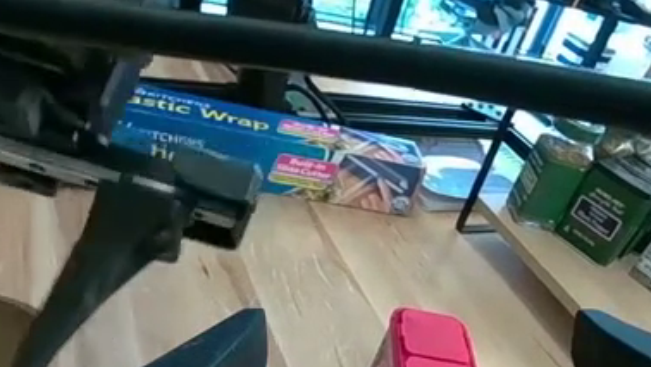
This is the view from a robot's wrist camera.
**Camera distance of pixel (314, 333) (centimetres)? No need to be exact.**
around 40 cm

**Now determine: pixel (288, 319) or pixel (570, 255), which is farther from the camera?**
pixel (570, 255)

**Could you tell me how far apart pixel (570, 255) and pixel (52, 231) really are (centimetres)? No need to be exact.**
around 43 cm

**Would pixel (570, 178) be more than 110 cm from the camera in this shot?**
no

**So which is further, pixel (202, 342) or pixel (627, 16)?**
pixel (627, 16)

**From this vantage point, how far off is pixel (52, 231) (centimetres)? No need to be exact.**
around 42 cm

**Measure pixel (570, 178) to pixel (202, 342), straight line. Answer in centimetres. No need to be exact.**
around 47 cm

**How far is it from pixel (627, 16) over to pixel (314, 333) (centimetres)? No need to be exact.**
around 276 cm

